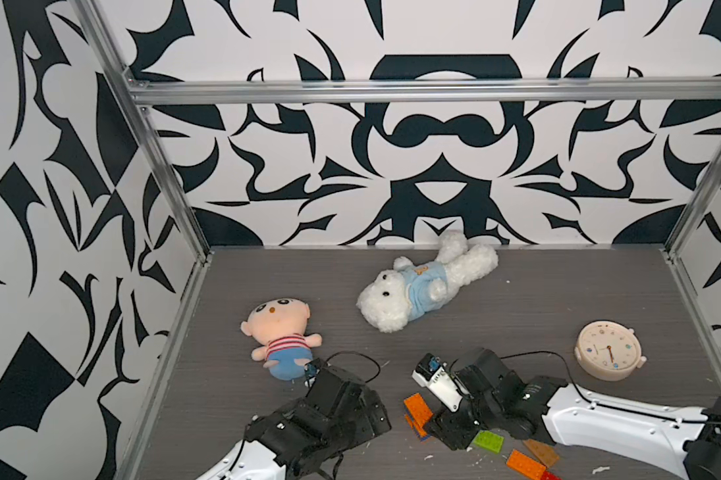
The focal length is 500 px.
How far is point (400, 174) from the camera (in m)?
1.118
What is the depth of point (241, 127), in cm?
101.9
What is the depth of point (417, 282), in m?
1.030
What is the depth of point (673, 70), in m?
0.946
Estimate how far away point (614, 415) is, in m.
0.556
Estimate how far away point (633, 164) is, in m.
1.099
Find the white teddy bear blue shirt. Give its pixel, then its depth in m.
(394, 296), 1.026 m
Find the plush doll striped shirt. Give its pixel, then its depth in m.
(281, 324), 0.982 m
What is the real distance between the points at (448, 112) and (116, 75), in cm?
61.9
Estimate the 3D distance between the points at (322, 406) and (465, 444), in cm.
25.4
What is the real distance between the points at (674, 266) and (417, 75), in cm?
80.0
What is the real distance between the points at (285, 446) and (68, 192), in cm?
58.7
